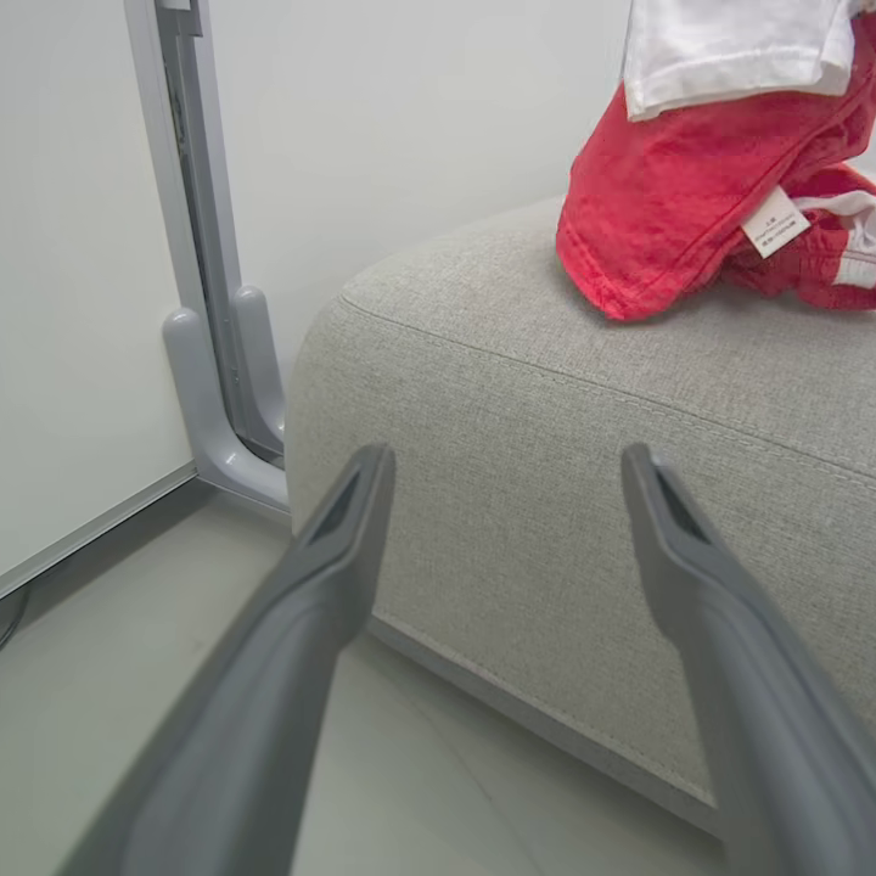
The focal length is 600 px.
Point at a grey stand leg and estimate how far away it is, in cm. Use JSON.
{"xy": [231, 466], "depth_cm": 64.0}
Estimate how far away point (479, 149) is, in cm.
93.1
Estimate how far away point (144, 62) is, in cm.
46.7
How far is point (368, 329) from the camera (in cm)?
37.0
